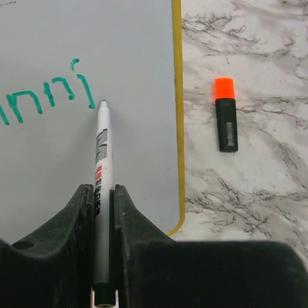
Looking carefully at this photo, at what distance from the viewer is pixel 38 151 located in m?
0.197

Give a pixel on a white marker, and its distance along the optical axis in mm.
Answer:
[101,147], 160 mm

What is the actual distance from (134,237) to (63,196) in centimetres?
16.7

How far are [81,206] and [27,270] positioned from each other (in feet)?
0.207

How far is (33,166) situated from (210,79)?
0.994 ft

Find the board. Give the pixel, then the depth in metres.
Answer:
[2,192], 0.204 metres

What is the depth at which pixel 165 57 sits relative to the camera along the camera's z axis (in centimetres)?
19.5

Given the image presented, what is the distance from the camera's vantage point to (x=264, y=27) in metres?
0.470

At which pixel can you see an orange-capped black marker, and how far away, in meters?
(226, 115), 0.391 meters

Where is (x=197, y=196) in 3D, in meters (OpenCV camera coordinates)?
(0.053, 0.054, 0.363)

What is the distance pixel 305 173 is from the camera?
0.402 m

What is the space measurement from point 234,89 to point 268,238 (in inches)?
7.95

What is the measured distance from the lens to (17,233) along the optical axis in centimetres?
23.2

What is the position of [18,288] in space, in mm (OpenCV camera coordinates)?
(-21, 21, 41)

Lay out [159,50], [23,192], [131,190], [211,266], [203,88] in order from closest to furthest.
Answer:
[211,266] < [159,50] < [23,192] < [131,190] < [203,88]

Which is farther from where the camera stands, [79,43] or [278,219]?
[278,219]

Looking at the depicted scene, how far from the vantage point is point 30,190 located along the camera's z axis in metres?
0.213

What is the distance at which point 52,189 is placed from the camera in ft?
0.722

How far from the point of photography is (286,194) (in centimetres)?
38.8

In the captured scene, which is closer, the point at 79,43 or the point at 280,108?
the point at 79,43
